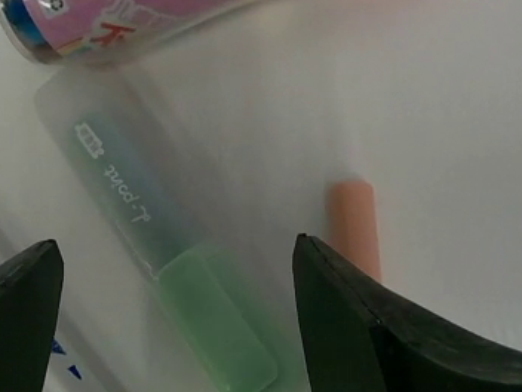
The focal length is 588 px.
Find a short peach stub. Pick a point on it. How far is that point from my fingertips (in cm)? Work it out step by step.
Where the fingertips would meet: at (176, 249), depth ≈ 14.9 cm
Short peach stub: at (355, 226), depth ≈ 16.0 cm
Forward = object depth − fingertip depth = 16.0 − 14.9 = 1.1 cm
Right of the fingertips ≈ 4.8 cm
Down from the fingertips ≈ -0.5 cm
Distance = √(forward² + right² + down²) = √(1.1² + 4.8² + (-0.5)²) = 4.9 cm
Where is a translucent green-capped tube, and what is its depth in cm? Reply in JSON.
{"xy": [157, 258], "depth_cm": 16.6}
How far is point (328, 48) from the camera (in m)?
0.18
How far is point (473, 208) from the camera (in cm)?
15.7
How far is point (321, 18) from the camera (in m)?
0.18
